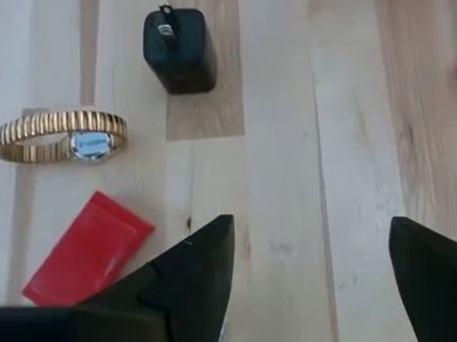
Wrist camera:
<question>For the gripper to move toward the black charger block located at x=177, y=50, is the correct image-space direction up or down?</question>
<answer>Up.</answer>
<question>To get to the red block located at x=89, y=251 in this view, which way must the black charger block located at x=177, y=50 slide, left or right?</question>
<answer>Left.</answer>
<question>The black charger block located at x=177, y=50 is the goal: which vertical direction on screen gets the red block located at x=89, y=251 there?</question>
<answer>Up.</answer>
